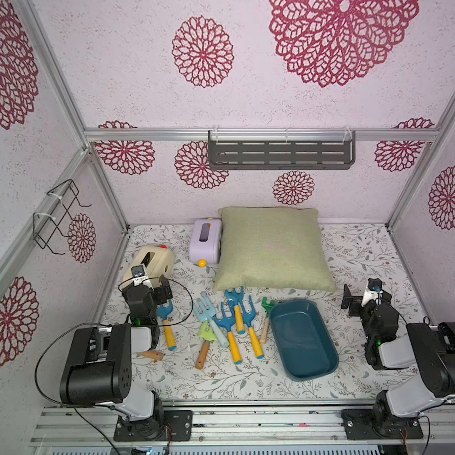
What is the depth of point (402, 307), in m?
0.992
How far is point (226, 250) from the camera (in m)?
1.041
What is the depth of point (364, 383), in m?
0.833
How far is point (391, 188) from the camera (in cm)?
115.4
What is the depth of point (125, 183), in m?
1.115
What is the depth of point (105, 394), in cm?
45.5
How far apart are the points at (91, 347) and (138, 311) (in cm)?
20.0
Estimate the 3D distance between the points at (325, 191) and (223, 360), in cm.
76.7
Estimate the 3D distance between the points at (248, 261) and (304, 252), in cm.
19.9
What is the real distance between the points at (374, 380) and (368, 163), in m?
0.760
